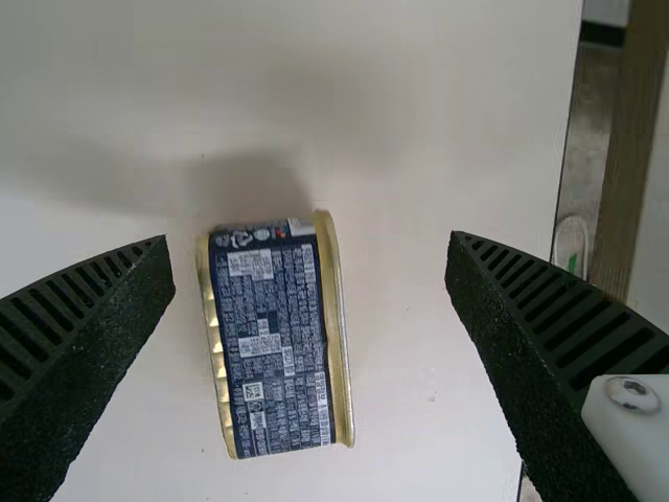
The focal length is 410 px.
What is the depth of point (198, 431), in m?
0.206
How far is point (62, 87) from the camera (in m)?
0.164
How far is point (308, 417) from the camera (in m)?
0.155
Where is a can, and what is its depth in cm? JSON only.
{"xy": [268, 274], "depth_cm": 14.2}
